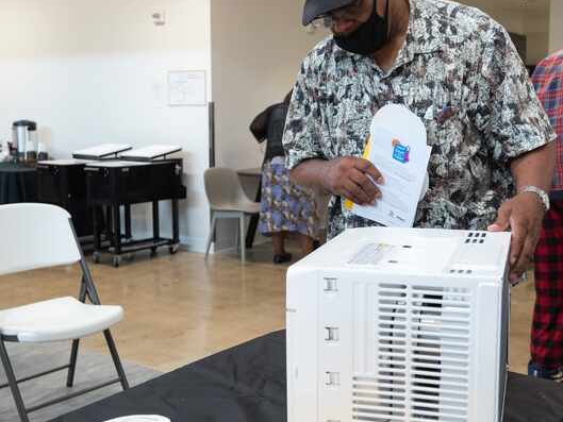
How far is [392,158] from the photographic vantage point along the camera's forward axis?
1390mm

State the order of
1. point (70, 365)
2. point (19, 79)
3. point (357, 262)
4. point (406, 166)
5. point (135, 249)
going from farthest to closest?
point (19, 79) > point (135, 249) > point (70, 365) > point (406, 166) > point (357, 262)

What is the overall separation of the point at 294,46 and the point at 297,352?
6508 mm

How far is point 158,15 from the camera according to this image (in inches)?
251

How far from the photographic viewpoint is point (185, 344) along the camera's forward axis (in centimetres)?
385

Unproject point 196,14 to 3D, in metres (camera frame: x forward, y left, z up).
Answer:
(6.20, 0.73, 1.68)

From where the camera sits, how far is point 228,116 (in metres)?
6.45

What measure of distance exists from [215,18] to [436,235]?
5.35 meters

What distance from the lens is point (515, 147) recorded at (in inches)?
56.8

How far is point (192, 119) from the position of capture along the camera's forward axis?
20.9 feet

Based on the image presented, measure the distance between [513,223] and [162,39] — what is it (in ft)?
18.4

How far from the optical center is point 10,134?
763cm

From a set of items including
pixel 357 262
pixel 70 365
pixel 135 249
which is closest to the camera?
pixel 357 262

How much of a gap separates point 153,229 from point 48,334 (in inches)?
157

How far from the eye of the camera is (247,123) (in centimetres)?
671

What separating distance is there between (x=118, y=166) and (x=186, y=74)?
1.13 metres

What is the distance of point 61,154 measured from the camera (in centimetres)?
726

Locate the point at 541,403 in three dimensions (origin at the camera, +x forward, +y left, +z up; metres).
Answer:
(1.28, -0.45, -0.34)

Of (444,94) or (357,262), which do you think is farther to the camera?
(444,94)

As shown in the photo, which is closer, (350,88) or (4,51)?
(350,88)

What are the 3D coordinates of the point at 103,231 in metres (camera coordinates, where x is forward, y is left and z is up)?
(6.78, 1.66, -0.19)

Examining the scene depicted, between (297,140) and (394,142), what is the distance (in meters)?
0.26

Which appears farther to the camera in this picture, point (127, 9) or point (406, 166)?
point (127, 9)
